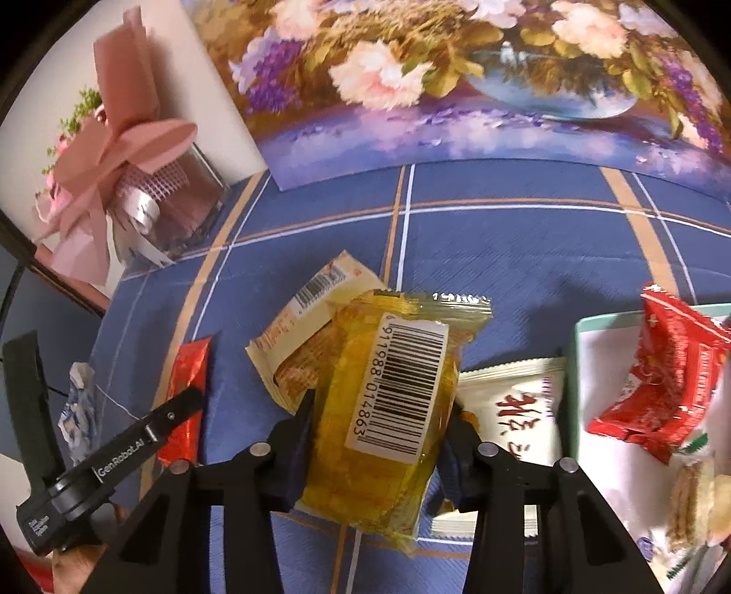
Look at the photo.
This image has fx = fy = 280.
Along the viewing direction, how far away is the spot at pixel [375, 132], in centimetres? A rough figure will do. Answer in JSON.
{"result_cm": 22}

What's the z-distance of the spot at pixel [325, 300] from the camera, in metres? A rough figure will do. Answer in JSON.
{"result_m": 0.15}

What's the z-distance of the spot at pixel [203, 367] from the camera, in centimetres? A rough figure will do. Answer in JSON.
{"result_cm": 19}

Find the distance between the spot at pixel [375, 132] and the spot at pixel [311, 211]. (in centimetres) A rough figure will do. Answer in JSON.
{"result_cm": 10}

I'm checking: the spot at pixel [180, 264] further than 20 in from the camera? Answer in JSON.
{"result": false}

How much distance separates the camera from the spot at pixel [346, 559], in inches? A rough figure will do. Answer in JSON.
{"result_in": 5}

